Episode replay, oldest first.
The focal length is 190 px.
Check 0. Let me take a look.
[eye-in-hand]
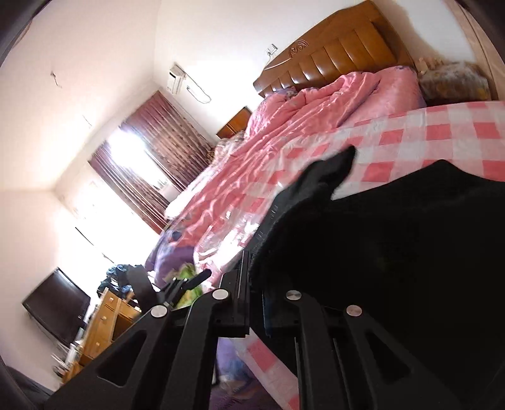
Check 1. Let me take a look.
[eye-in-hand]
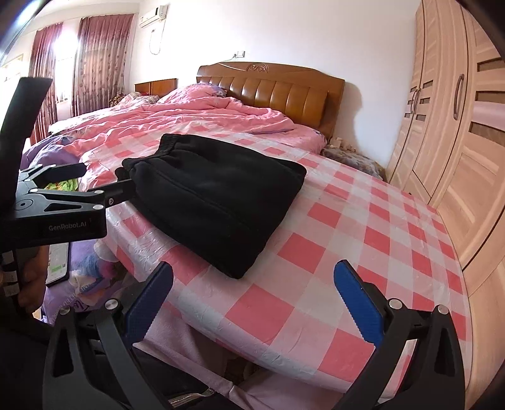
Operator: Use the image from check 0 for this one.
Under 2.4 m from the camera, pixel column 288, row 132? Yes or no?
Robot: Yes.
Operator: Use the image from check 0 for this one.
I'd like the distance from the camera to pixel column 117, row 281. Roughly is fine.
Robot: About 2.6 m.
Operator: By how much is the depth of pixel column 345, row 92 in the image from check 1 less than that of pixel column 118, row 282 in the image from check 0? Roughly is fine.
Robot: 1.1 m.
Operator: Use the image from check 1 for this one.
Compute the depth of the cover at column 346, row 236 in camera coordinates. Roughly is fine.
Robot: About 0.3 m.
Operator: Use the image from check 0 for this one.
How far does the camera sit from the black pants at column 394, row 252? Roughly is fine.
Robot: About 0.2 m.
